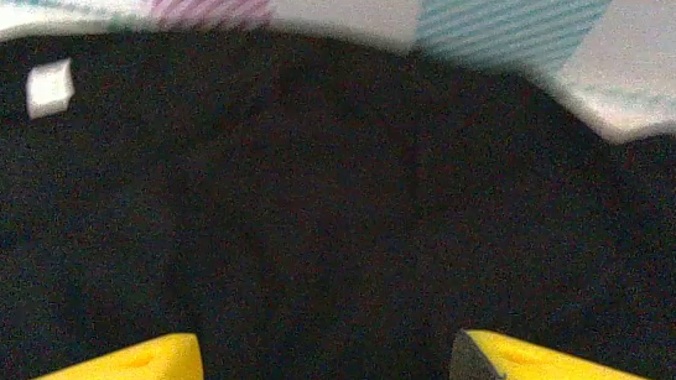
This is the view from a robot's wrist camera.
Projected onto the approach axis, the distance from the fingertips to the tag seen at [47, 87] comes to 24.5 cm.
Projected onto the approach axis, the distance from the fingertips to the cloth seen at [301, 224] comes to 17.1 cm.
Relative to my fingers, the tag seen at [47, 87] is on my left.
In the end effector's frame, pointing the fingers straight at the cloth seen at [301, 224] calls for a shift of 1.2 cm to the left and 7.7 cm down.
